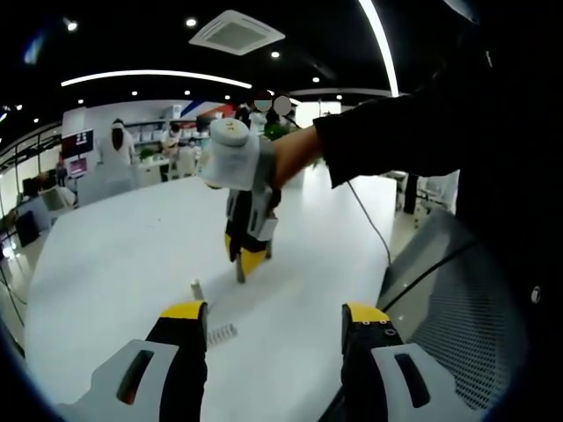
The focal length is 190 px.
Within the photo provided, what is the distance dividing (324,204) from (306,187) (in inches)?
10.79

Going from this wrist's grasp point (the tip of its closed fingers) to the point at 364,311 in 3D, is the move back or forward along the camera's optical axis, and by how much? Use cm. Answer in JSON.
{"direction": "back", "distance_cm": 2.4}

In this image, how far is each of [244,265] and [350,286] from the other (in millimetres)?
181

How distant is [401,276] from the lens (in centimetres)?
27.8

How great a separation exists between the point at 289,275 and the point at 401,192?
13.900 feet

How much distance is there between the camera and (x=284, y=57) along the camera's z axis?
9.269 feet

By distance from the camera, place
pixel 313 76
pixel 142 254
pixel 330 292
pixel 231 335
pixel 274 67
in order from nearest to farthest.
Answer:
pixel 231 335 < pixel 330 292 < pixel 142 254 < pixel 274 67 < pixel 313 76

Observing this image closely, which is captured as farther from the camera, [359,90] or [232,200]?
[359,90]

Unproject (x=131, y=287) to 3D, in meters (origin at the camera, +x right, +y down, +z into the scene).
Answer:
(-0.262, 0.123, 0.236)

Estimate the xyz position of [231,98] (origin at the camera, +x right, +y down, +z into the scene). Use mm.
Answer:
(-1490, -3717, 4847)

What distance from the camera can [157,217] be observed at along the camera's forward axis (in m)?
0.53

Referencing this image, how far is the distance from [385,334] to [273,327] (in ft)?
0.59

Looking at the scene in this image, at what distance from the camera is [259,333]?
0.20 meters

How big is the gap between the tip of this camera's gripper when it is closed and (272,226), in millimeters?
128

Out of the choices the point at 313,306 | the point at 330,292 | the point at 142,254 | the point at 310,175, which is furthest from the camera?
the point at 310,175

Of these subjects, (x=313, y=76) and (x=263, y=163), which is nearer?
(x=263, y=163)

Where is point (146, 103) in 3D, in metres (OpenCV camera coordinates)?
(-3.765, -3.241, 3.512)

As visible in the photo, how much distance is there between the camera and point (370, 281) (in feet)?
0.97

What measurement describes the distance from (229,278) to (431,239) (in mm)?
365

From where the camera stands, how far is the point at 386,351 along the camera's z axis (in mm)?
53

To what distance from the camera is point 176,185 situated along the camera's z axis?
3.223ft

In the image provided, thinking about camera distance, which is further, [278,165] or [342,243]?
[342,243]

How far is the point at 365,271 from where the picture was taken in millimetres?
325

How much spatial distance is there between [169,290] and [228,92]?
614.2 centimetres

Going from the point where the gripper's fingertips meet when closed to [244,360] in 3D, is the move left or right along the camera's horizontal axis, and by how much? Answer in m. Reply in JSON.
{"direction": "left", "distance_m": 0.043}

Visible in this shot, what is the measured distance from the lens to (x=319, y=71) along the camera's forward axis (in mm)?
3315

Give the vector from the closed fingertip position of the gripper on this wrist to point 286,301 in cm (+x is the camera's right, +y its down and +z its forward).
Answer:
(0.7, 6.7, 14.2)
